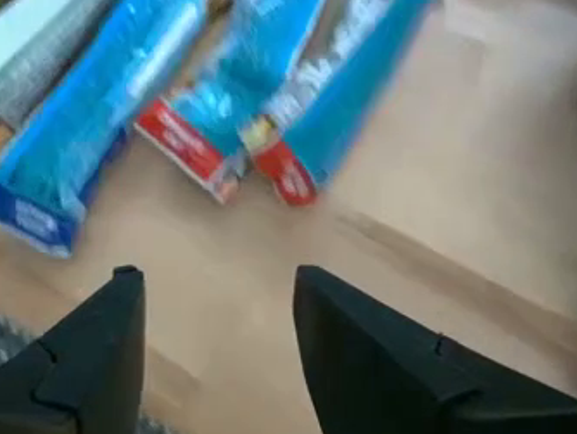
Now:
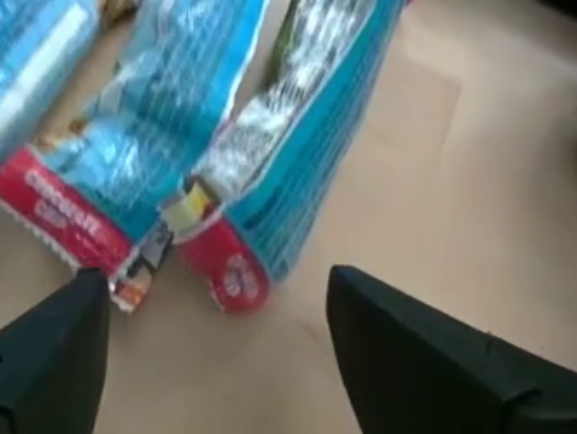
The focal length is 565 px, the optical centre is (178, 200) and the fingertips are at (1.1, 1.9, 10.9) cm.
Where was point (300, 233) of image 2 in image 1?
[336, 152]
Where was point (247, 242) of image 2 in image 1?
[298, 158]
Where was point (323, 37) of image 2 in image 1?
[365, 17]
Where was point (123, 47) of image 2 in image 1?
[223, 29]
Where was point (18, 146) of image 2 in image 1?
[154, 96]
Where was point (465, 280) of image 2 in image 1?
[473, 191]
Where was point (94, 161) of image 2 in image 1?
[201, 106]
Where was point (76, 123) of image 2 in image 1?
[189, 83]
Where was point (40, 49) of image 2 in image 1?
[166, 34]
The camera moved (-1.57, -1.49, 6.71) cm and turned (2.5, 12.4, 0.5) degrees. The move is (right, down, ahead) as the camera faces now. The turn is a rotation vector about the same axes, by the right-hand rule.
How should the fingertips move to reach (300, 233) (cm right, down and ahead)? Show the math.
Same point in image 1: (336, 152)
Lens distortion: small
With the camera's turn undone = (336, 152) rotated by (-2.5, -12.4, -0.5) degrees = (209, 177)
Parallax in x = 209 − 300 = -91 px
Pixels from centre = 209 − 178 = 31 px
Depth = (focal length × move right − pixels from centre × move ahead) / parallax = (565 × (-1.57) − 31 × 6.71) / (-91) = (-887.05 − 208.01) / (-91) = -1095.06 / (-91) = 12.0 cm
Right of the camera = (x − centre x) × depth / focal length = (300 − 178) × 12.0 / 565 = 2.6 cm
Down from the camera = (y − centre y) × depth / focal length = (233 − 200) × 12.0 / 565 = 0.7 cm
Offset = (right, down, depth) − fingertips = (2.6, 0.7, 12.0) − (1.1, 1.9, 10.9) = (1.5, -1.2, 1.1) cm
If I closed now, would that point be between the fingertips? no
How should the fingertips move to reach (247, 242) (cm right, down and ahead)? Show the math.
Same point in image 1: (298, 158)
Lens distortion: small
With the camera's turn undone = (298, 158) rotated by (-2.5, -12.4, -0.5) degrees = (174, 183)
Parallax in x = 174 − 247 = -73 px
Pixels from centre = 174 − 178 = -4 px
Depth = (focal length × move right − pixels from centre × move ahead) / parallax = (565 × (-1.57) − (-4) × 6.71) / (-73) = (-887.05 − (-26.84)) / (-73) = -860.21 / (-73) = 11.8 cm
Right of the camera = (x − centre x) × depth / focal length = (247 − 178) × 11.8 / 565 = 1.4 cm
Down from the camera = (y − centre y) × depth / focal length = (242 − 200) × 11.8 / 565 = 0.9 cm
Offset = (right, down, depth) − fingertips = (1.4, 0.9, 11.8) − (1.1, 1.9, 10.9) = (0.3, -1.0, 0.9) cm
If I closed now, would that point be between the fingertips? maybe
